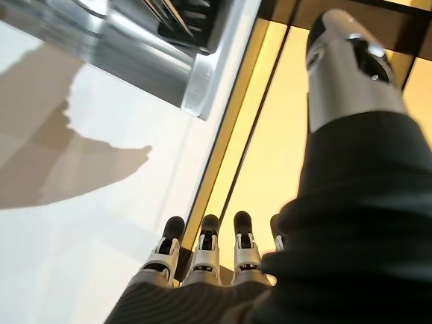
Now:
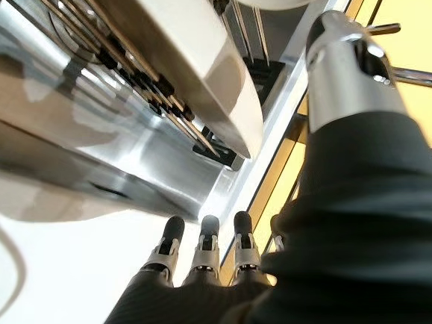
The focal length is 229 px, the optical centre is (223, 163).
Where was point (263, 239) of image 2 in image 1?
[248, 127]
